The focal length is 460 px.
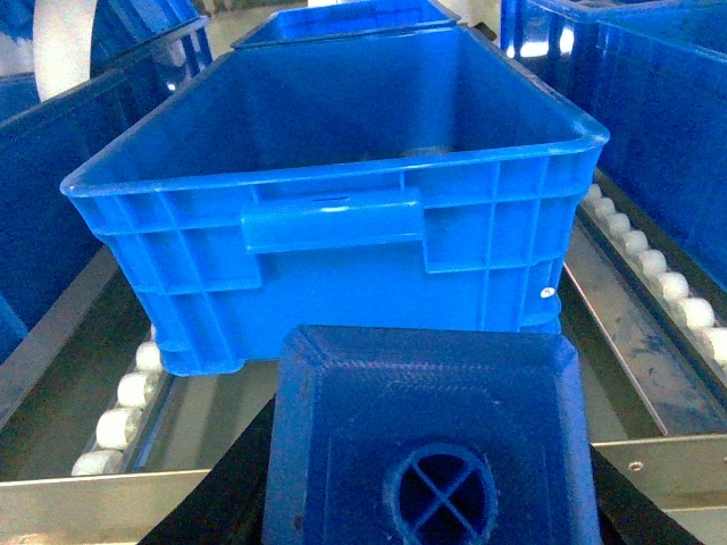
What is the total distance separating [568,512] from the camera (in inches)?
2.32

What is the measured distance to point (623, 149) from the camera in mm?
527

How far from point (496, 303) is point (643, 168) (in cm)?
30.3

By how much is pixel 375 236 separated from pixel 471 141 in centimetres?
34.1

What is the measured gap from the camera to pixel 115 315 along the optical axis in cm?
44.6

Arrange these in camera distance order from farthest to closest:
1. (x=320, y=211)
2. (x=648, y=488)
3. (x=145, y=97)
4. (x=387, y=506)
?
1. (x=145, y=97)
2. (x=648, y=488)
3. (x=320, y=211)
4. (x=387, y=506)

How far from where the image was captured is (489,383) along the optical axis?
63 millimetres

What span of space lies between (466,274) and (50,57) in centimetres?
58.8

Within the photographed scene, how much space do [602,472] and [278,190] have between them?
22.1cm

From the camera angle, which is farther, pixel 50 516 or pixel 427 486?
pixel 50 516

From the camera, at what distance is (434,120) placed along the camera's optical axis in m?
0.653

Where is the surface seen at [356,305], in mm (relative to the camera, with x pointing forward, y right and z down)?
(315, -12, 16)

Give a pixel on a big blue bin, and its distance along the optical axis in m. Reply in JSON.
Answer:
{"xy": [340, 216], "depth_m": 0.253}

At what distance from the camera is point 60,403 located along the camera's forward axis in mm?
364

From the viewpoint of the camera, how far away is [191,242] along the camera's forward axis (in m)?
0.281

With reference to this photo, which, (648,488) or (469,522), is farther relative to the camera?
(648,488)

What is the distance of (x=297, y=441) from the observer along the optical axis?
6.2cm

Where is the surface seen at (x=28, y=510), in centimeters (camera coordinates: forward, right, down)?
(29.7, -22.4, 14.8)
